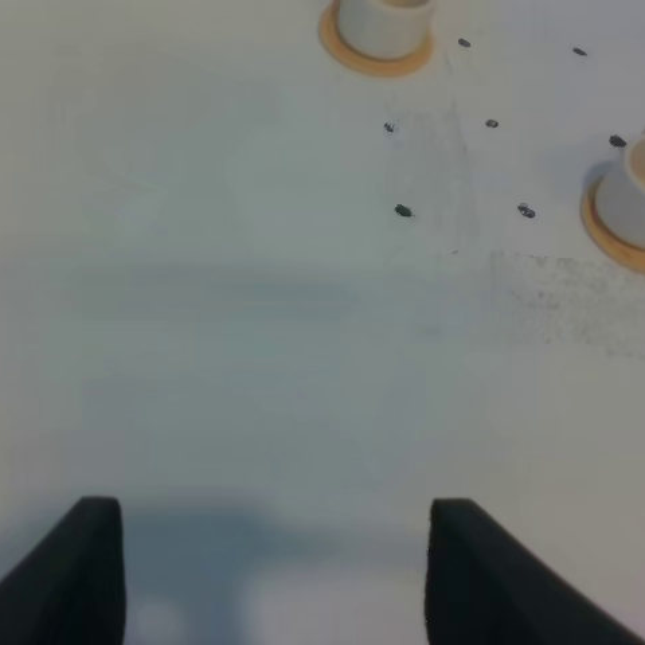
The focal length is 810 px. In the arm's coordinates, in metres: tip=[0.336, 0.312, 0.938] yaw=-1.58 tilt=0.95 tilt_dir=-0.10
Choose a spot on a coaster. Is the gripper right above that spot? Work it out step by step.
Coaster: at (344, 54)
Going straight down, the gripper lands: below the picture
Offset right in the picture ≈ 0.073 m
Offset up in the picture ≈ 0.345 m
Picture right, in the arm's axes = (cos(yaw), sin(yaw)) = (cos(-1.58), sin(-1.58)) = (-0.009, -1.000)
Picture up, in the arm's axes = (-sin(yaw), cos(yaw)) = (1.000, -0.009)
Move = offset right × picture right + offset up × picture up = 0.073 × (-0.009, -1.000) + 0.345 × (1.000, -0.009) = (0.344, -0.076) m
Target = tip + move = (0.336, 0.312) + (0.344, -0.076) = (0.680, 0.236) m
Length of the move = √(0.344² + (-0.076)²) = 0.352 m
Lined up (within 0.02 m)? 0.352 ≥ 0.02, so no
